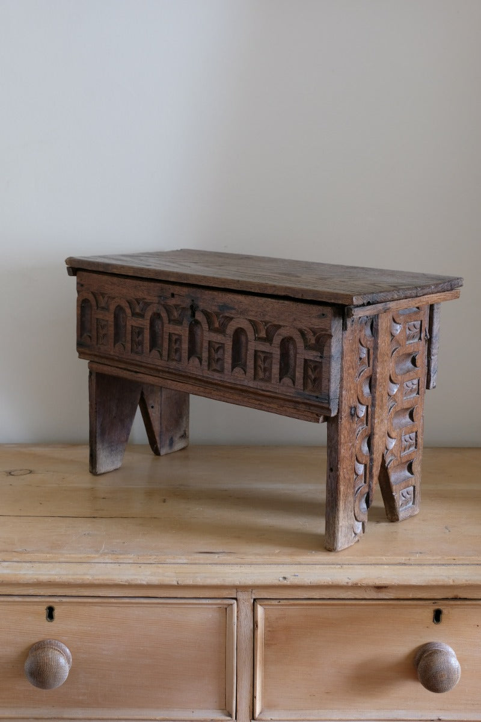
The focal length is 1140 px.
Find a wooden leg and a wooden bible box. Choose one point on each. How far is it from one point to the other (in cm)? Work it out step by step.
Wooden leg: at (377, 422), depth ≈ 128.2 cm
Wooden bible box: at (267, 360), depth ≈ 126.8 cm
Offset across the image ≈ 14.1 cm
Depth offset = 128.2 - 126.8 = 1.4 cm
Total distance = √(offset across the image² + depth offset²) = √(14.1² + 1.4²) = 14.2 cm
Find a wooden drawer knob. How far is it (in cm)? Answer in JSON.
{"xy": [47, 664], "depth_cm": 123.6}
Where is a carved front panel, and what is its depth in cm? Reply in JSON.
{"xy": [211, 336], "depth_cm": 131.1}
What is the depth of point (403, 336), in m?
1.296
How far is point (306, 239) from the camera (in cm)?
162.5
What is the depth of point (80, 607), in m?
1.260
